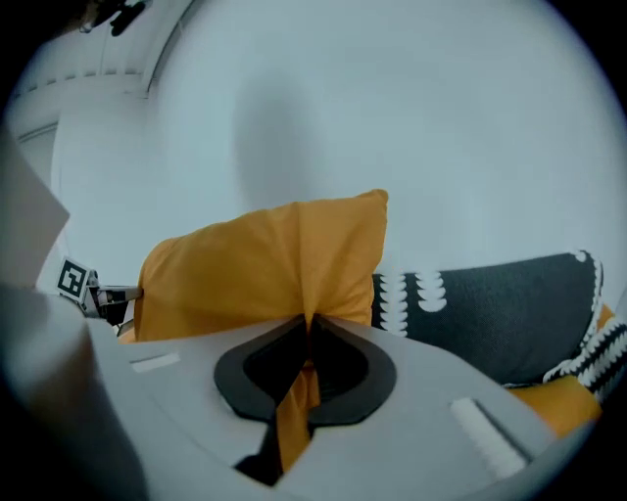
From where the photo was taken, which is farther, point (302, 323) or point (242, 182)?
point (242, 182)

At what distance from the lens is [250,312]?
0.10m

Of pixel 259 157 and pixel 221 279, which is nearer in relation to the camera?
pixel 221 279

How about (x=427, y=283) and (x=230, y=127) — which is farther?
(x=230, y=127)

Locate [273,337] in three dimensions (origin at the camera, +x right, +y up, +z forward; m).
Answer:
(-0.022, -0.050, 0.074)

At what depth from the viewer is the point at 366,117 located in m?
0.20

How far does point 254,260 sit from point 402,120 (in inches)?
12.02

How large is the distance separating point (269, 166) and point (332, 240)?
0.32 meters

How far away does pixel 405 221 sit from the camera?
23.8cm

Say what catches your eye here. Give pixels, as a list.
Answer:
- black pillow (490,304)

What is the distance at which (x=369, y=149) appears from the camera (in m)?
0.23

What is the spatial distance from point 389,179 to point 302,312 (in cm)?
25.2

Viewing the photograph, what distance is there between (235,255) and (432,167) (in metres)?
0.30

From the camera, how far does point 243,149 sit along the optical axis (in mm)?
352

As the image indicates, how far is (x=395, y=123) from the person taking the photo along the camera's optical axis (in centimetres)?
18.8

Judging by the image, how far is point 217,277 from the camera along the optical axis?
0.344 feet

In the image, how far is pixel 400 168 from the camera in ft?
0.70

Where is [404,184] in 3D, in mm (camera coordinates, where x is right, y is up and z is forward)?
(156, 109, 219)
